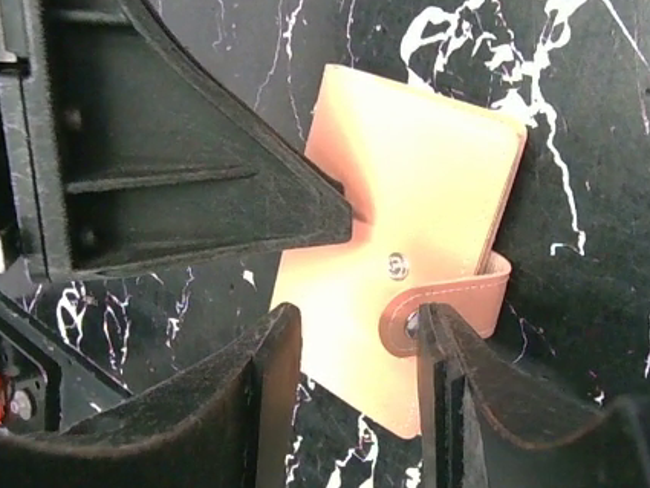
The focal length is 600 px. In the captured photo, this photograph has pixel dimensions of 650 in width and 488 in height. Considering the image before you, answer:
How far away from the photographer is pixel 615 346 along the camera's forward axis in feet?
0.543

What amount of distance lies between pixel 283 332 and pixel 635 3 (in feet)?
0.407

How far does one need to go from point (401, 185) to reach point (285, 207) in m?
0.036

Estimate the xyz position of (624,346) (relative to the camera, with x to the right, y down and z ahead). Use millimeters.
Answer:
(86, 29, 164)

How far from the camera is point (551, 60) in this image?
6.54 inches

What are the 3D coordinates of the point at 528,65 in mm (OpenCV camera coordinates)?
(60, -52, 171)

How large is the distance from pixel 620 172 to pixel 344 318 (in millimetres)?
99

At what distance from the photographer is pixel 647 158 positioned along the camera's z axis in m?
0.153

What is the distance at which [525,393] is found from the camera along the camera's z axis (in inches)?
3.16

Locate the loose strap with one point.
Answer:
(451,306)

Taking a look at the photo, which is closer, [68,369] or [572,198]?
[572,198]

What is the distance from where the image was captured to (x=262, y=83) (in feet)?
0.783

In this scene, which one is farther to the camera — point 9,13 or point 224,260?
point 224,260

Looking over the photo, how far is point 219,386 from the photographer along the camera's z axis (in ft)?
0.276

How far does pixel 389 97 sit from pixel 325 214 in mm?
41

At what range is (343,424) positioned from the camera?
23.8cm

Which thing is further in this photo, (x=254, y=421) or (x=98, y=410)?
(x=98, y=410)

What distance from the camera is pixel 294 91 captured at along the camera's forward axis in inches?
9.01
